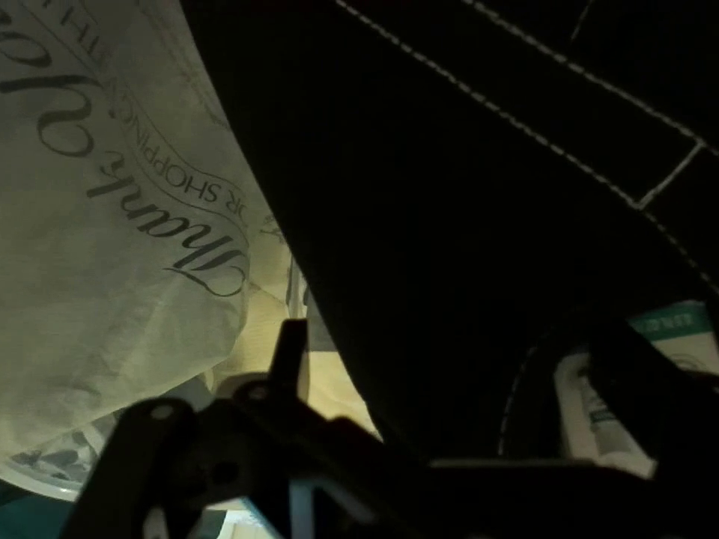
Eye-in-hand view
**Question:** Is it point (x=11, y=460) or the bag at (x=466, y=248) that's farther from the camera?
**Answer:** Point (x=11, y=460), I'd say.

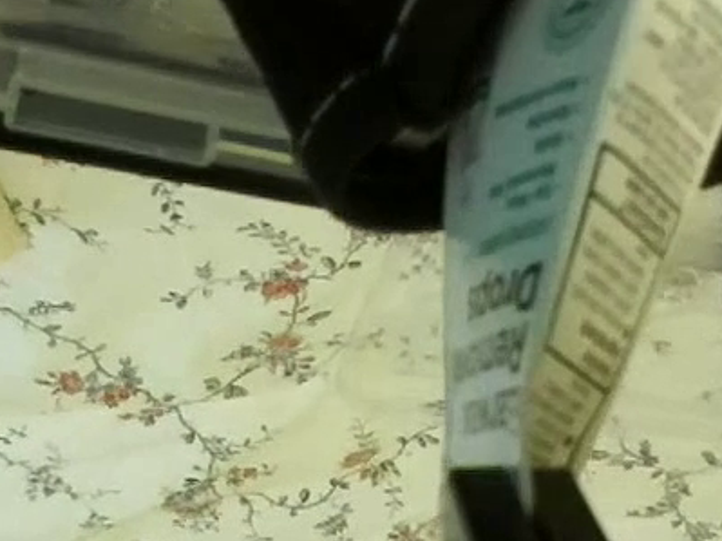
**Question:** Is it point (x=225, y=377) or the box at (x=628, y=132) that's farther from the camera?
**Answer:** Point (x=225, y=377), I'd say.

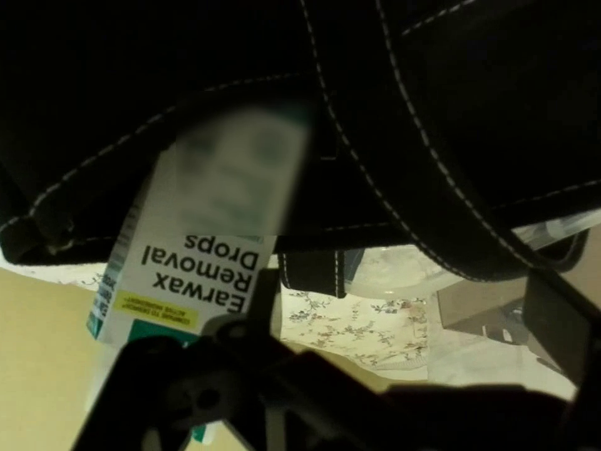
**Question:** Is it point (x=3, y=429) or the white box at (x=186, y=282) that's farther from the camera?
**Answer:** Point (x=3, y=429), I'd say.

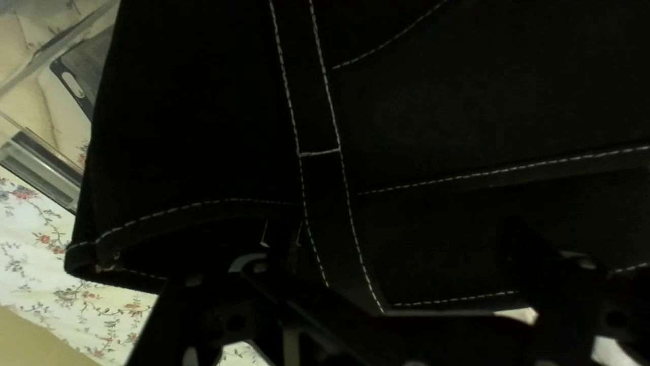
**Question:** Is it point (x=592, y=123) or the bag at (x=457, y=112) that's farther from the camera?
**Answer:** The bag at (x=457, y=112), I'd say.

